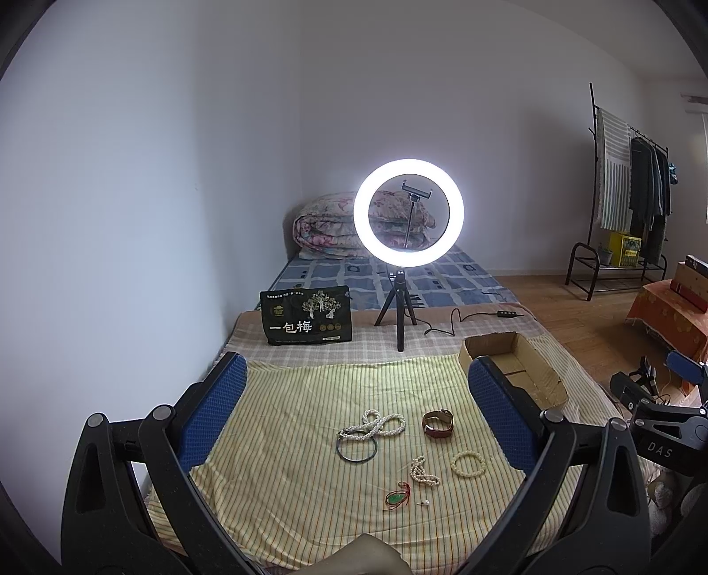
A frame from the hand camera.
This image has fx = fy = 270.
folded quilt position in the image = 327,230
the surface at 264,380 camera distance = 0.565 m
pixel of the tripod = 400,300
